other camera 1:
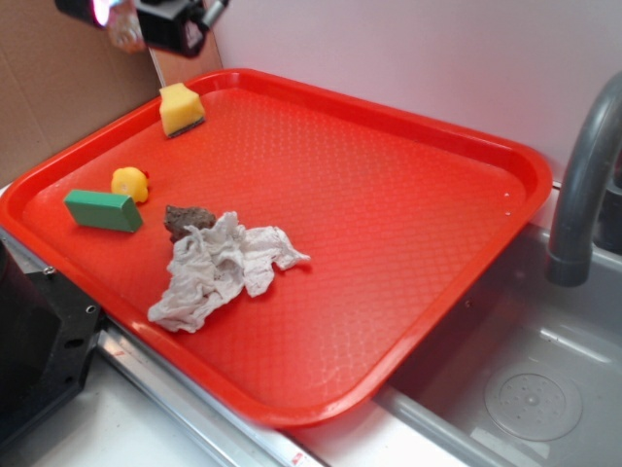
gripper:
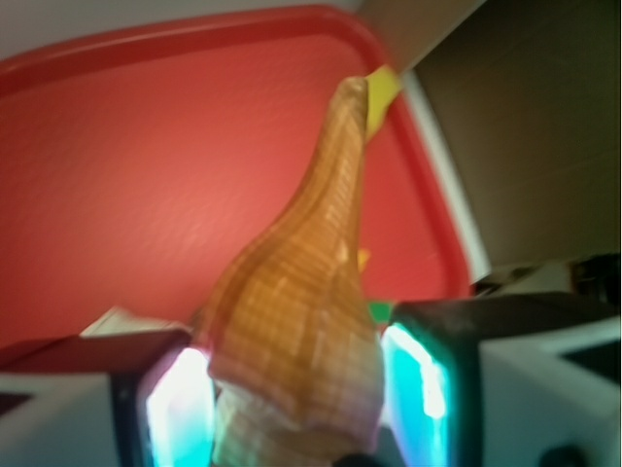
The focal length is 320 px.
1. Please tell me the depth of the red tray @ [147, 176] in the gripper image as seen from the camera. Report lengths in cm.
20.9
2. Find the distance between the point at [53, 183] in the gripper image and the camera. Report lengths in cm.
19.1
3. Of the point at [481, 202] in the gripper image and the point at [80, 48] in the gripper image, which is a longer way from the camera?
point at [481, 202] in the gripper image
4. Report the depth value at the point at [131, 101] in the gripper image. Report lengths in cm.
21.1
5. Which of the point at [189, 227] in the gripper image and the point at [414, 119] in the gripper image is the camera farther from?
point at [414, 119] in the gripper image
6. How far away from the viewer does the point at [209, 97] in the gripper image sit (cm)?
22.8
